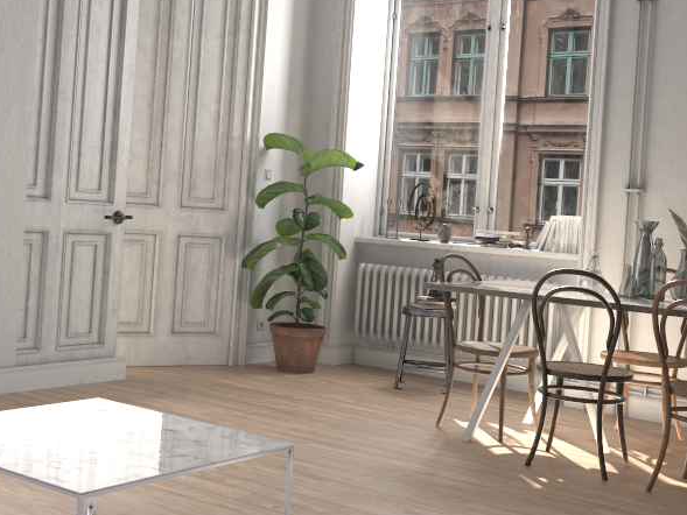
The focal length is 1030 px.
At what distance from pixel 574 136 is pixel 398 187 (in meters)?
1.40

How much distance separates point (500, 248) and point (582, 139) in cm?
92

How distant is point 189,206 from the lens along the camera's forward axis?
22.8 feet

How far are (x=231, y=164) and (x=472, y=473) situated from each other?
10.5ft

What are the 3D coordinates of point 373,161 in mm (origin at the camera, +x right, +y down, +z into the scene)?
(228, -730, 7846)

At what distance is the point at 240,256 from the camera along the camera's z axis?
23.5 feet

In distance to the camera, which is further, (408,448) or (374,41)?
(374,41)

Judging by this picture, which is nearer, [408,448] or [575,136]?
[408,448]

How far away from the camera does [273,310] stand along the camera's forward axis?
7.55 meters

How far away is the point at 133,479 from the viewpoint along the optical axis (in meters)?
2.57

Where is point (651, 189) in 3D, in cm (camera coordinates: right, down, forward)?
(183, -41, 631)

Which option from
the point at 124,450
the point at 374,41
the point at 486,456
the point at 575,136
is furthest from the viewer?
the point at 374,41

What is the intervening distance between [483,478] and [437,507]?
58 cm

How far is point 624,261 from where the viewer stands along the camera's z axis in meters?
6.37

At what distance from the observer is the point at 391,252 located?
7.61 m

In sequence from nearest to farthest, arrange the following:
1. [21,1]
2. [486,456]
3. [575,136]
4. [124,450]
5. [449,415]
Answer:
[124,450] → [486,456] → [21,1] → [449,415] → [575,136]

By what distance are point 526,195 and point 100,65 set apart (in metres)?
3.08

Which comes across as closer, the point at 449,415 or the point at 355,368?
the point at 449,415

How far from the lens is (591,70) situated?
6.49 meters

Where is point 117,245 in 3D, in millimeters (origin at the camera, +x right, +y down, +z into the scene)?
(-1375, -73, 6212)

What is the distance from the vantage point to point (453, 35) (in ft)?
25.0

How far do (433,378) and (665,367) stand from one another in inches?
114

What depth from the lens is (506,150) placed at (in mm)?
7373
